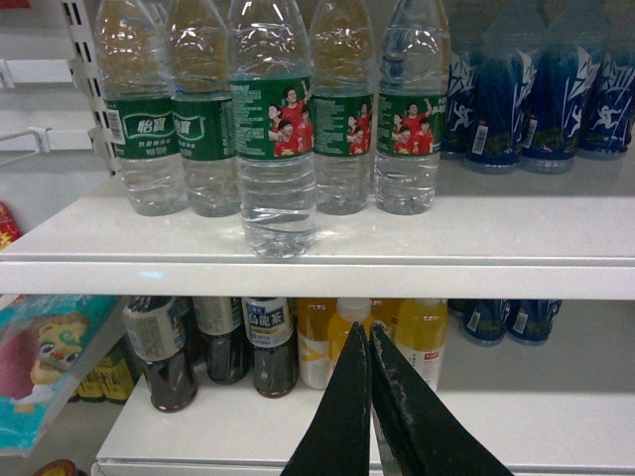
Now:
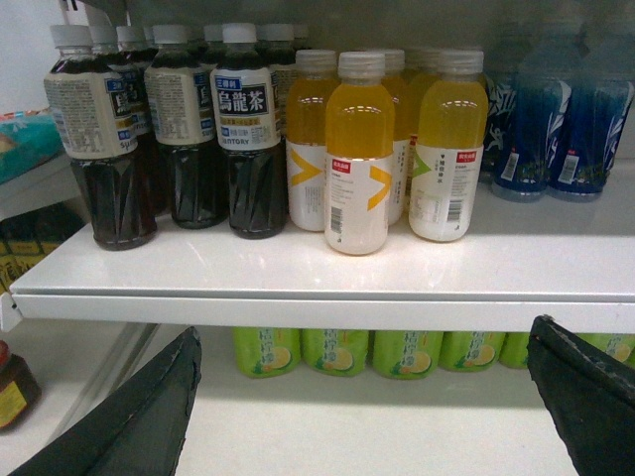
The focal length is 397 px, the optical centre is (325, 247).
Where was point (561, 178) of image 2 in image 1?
[515, 326]
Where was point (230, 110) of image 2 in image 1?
[257, 324]
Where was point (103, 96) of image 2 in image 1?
[165, 322]
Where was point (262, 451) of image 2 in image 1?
out of view
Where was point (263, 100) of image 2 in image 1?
[281, 316]
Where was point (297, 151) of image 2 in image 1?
[306, 342]
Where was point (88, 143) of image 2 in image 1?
[154, 352]
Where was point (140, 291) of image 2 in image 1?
[192, 458]
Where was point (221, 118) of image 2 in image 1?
[250, 328]
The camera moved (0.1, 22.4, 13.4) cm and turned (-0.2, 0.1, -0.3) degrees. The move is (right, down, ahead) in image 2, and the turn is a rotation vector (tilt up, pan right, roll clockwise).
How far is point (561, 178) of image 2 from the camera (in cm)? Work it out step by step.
In image 1: (515, 326)
Lens distortion: small
Corrected for the turn = (515, 326) rotated by (0.2, -0.1, 0.3) degrees = (514, 325)
Shift in y = 325 - 178 = 147 px
Pixels from centre = 325 - 247 = 78 px
Depth = (focal length * move down - pixels from centre * move ahead) / shift = (397 * 22.4 - 78 * 13.4) / 147 = (8892.8 - 1045.2) / 147 = 7847.6 / 147 = 53.4 cm
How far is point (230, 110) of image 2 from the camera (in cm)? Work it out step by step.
In image 1: (257, 324)
Lens distortion: small
Corrected for the turn = (257, 324) rotated by (0.2, -0.1, 0.3) degrees = (256, 322)
Shift in y = 322 - 110 = 212 px
Pixels from centre = 322 - 247 = 75 px
Depth = (focal length * move down - pixels from centre * move ahead) / shift = (397 * 22.4 - 75 * 13.4) / 212 = (8892.8 - 1005) / 212 = 7887.8 / 212 = 37.2 cm
